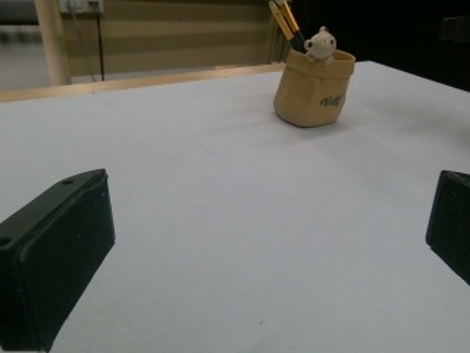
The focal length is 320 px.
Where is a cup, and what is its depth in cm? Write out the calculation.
Pixel: (310, 94)
Opposite edges: (301, 125), (321, 61)
Size in the image = √((321 − 301)² + (125 − 61)²) = 67 px
Real size ≈ 7.2 cm
Depth = focal length × real size ÷ size in the image = 320 × 7.2 ÷ 67 = 34.4 cm
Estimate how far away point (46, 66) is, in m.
2.54
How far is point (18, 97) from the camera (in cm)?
40.7
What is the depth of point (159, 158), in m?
0.28
